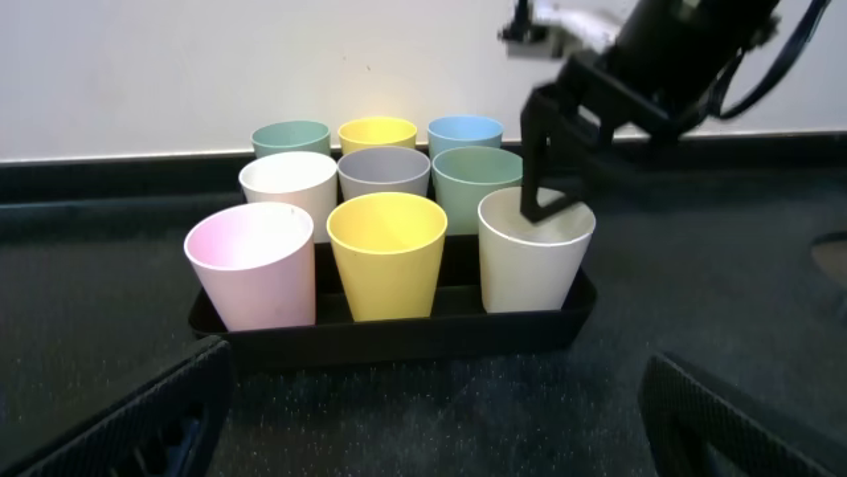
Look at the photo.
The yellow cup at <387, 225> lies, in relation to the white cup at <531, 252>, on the left side of it in the image.
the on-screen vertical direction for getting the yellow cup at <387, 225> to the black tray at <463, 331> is down
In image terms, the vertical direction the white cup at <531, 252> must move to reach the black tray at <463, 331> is down.
